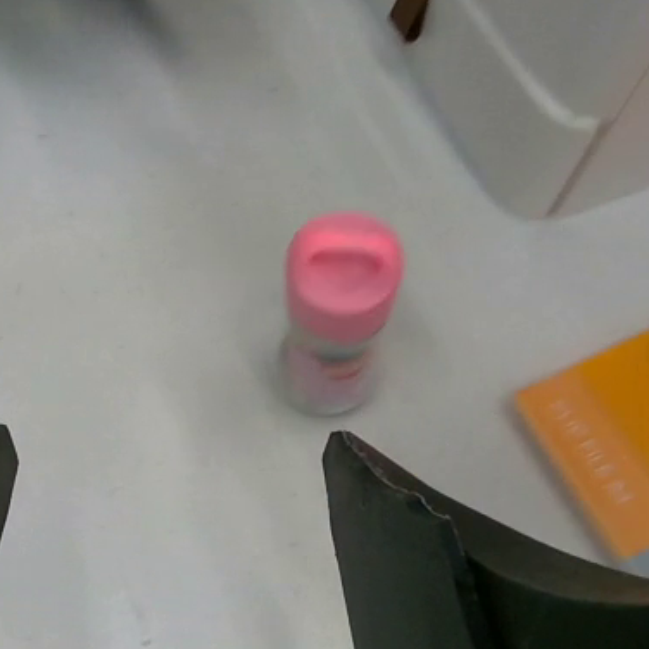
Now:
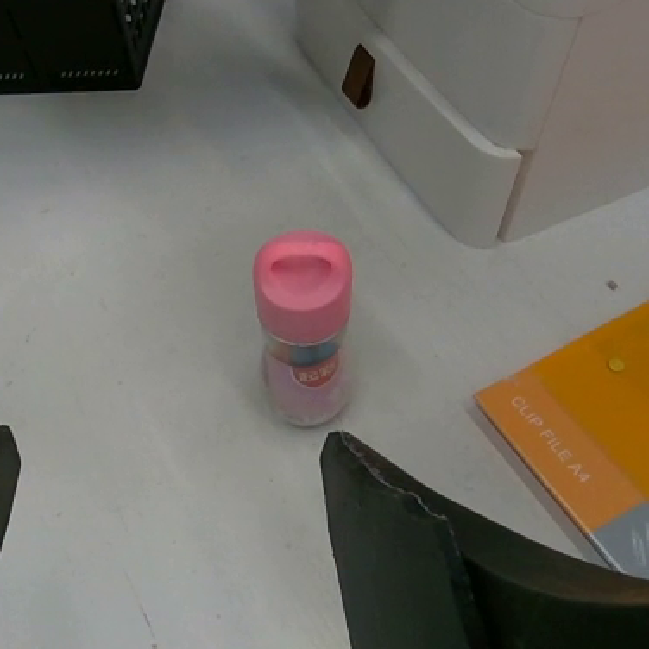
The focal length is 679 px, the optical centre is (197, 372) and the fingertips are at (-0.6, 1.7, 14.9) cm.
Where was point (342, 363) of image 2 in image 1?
[373, 357]
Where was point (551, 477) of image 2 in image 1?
[588, 493]
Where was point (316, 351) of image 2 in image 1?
[349, 349]
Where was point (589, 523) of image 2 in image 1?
[626, 548]
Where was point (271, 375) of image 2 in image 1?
[293, 363]
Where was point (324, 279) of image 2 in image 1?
[370, 278]
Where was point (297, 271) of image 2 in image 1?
[339, 266]
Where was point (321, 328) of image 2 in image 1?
[360, 330]
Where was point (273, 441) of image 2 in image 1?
[287, 428]
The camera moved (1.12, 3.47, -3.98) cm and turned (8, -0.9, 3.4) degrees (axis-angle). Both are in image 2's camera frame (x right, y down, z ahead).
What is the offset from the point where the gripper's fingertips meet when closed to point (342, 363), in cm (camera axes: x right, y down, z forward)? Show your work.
In image 1: (373, 357)
Lens distortion: small
Corrected for the turn = (373, 357) rotated by (-8, 0.9, -3.4) degrees = (387, 441)
Parallax in y = 441 - 363 = 78 px
Pixels from centre = 441 - 372 = 69 px
Depth = (focal length * move down - pixels from centre * move ahead) / parallax = (679 * 3.47 - 69 * (-3.98)) / 78 = (2356.13 - (-274.62)) / 78 = 2630.75 / 78 = 33.7 cm
Right of the camera = (x - centre x) * depth / focal length = (342 - 197) * 33.7 / 679 = 7.2 cm
Down from the camera = (y - centre y) * depth / focal length = (363 - 372) * 33.7 / 679 = -0.4 cm
Offset = (right, down, depth) - fingertips = (7.2, -0.4, 33.7) - (-0.6, 1.7, 14.9) = (7.8, -2.1, 18.8) cm
Between the fingers? no
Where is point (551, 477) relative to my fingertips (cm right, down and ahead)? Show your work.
In image 1: (588, 493)
Lens distortion: small
Corrected for the turn = (588, 493) rotated by (-8, 0.9, -3.4) degrees = (625, 570)
Parallax in y = 570 - 477 = 93 px
Pixels from centre = 570 - 372 = 198 px
Depth = (focal length * move down - pixels from centre * move ahead) / parallax = (679 * 3.47 - 198 * (-3.98)) / 93 = (2356.13 - (-788.04)) / 93 = 3144.17 / 93 = 33.8 cm
Right of the camera ~ 17.8 cm
Down from the camera ~ 5.3 cm
Offset = (right, down, depth) - fingertips = (17.8, 5.3, 33.8) - (-0.6, 1.7, 14.9) = (18.4, 3.6, 18.9) cm
Between the fingers? no
